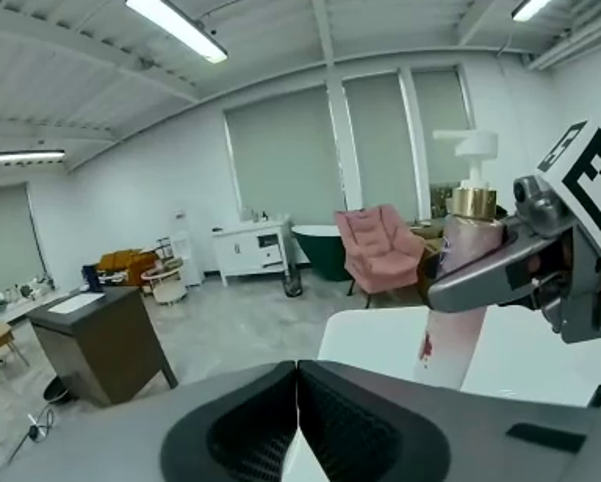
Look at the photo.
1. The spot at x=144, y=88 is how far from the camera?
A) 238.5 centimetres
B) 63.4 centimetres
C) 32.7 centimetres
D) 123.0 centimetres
A
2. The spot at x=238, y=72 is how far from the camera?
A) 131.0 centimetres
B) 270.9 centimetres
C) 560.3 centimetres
B
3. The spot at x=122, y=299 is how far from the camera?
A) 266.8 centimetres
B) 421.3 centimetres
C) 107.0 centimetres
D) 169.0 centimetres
C
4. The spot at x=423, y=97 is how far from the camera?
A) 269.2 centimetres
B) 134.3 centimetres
A
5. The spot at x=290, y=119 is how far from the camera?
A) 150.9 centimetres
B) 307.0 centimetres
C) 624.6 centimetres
B
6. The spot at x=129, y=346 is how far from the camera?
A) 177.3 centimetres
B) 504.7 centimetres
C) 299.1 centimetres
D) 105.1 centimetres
D
